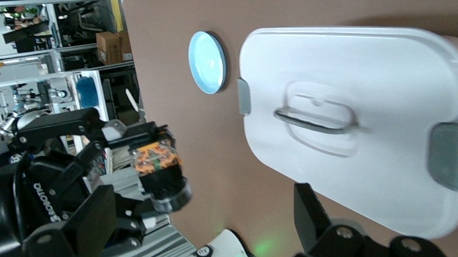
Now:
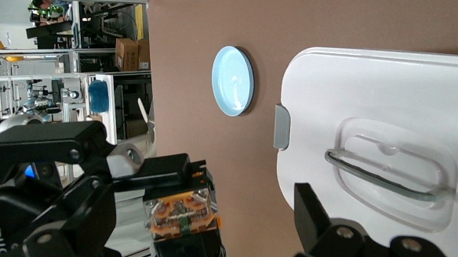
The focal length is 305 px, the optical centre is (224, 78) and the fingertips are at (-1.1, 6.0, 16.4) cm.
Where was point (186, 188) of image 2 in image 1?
[154, 141]
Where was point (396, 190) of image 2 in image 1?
[322, 131]
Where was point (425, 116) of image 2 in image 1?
[337, 73]
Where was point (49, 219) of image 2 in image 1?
[70, 171]
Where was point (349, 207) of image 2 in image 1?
[299, 151]
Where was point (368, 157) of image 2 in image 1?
[305, 110]
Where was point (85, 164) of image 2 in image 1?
[89, 135]
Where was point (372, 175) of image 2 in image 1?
[305, 122]
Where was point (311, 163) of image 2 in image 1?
[269, 122]
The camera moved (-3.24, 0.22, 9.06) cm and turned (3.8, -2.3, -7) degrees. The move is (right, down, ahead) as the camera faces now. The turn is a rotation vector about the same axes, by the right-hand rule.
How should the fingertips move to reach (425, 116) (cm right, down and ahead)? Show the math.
In image 1: (337, 73)
Lens distortion: small
With the camera's turn undone = (337, 73) rotated by (-3.8, 2.3, 7) degrees = (350, 108)
Disparity in x = 350 − 425 = -75 px
Pixels from centre = 350 − 224 = 126 px
Depth = (focal length × move right − pixels from centre × move ahead) / disparity = (305 × (-3.24) − 126 × 9.06) / (-75) = (-988.2 − 1141.56) / (-75) = -2129.76 / (-75) = 28.4 cm
Right of the camera ≈ 19.0 cm
Down from the camera ≈ 3.6 cm
Offset = (right, down, depth) − fingertips = (19.0, 3.6, 28.4) − (-1.1, 6.0, 16.4) = (20.1, -2.4, 12.0) cm
Between the fingers? no
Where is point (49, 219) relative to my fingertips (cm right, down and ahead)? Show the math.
In image 1: (70, 171)
Lens distortion: small
With the camera's turn undone = (70, 171) rotated by (-3.8, 2.3, 7) degrees = (71, 172)
Disparity in y = 172 − 219 = -47 px
Pixels from centre = 172 − 78 = 94 px
Depth = (focal length × move down − pixels from centre × move ahead) / disparity = (305 × 0.22 − 94 × 9.06) / (-47) = (67.1 − 851.64) / (-47) = -784.54 / (-47) = 16.7 cm
Right of the camera ≈ -9.8 cm
Down from the camera ≈ 7.8 cm
Offset = (right, down, depth) − fingertips = (-9.8, 7.8, 16.7) − (-1.1, 6.0, 16.4) = (-8.7, 1.8, 0.3) cm
Between the fingers? no
